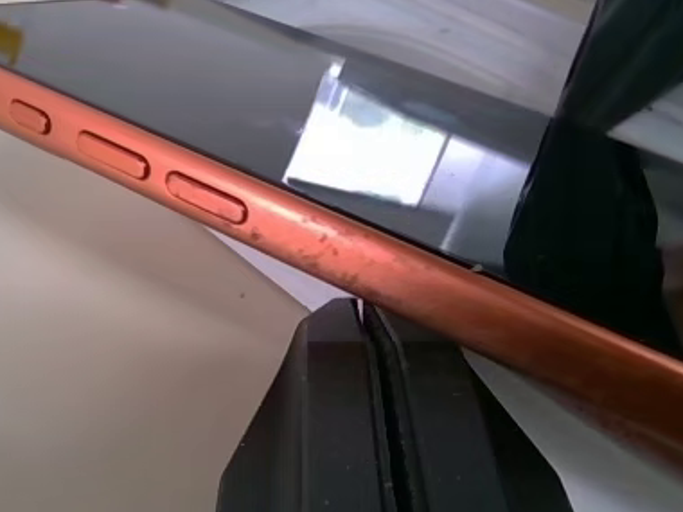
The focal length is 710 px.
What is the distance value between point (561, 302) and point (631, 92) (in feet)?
0.217

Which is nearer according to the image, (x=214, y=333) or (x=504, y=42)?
(x=214, y=333)

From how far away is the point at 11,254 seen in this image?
12.4 cm

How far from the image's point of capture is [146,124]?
9.3 cm

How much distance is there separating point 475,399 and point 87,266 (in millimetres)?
79

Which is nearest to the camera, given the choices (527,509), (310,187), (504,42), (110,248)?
(527,509)

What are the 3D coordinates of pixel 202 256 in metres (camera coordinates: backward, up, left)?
(-0.128, 0.000, 0.025)

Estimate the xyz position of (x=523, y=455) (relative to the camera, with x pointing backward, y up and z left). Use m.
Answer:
(-0.066, -0.018, -0.016)

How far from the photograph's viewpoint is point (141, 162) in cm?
9.2

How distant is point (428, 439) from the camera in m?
0.065

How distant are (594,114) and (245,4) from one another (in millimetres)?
114

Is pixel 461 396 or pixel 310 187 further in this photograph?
pixel 310 187

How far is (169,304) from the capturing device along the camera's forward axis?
11.8 cm

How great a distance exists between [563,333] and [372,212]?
26mm

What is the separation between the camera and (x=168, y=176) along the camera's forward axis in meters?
0.092

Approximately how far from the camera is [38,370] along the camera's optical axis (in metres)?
0.107

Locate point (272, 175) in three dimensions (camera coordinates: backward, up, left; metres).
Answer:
(-0.091, 0.010, 0.009)

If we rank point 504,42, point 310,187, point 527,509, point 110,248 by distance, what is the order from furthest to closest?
point 504,42 > point 110,248 > point 310,187 > point 527,509

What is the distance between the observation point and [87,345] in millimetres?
111

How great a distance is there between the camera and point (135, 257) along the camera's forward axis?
12.6 centimetres

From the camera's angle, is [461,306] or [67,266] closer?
[461,306]

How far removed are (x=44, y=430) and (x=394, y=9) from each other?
0.518 feet
